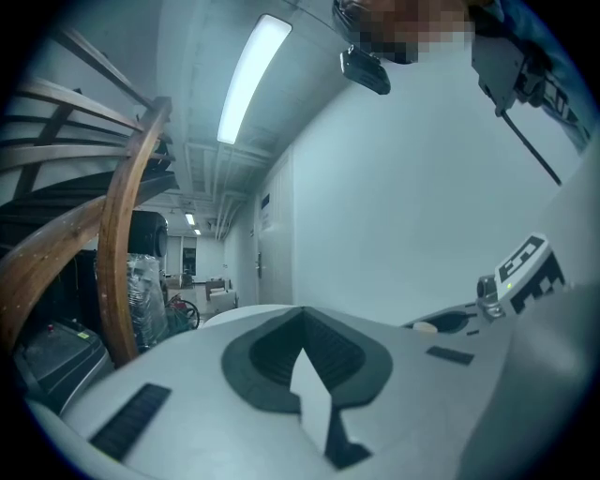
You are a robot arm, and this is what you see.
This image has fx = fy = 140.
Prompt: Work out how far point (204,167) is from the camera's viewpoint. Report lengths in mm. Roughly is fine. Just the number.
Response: 1732

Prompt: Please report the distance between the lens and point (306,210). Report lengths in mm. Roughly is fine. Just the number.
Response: 992

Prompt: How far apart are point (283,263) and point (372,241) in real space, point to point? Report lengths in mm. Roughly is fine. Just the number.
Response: 822

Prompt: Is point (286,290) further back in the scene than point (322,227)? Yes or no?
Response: yes

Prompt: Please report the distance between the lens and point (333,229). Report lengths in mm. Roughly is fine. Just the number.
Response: 762

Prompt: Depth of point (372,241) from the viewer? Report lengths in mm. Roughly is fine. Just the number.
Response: 558

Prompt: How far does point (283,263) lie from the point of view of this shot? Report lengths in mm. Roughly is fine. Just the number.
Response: 1213

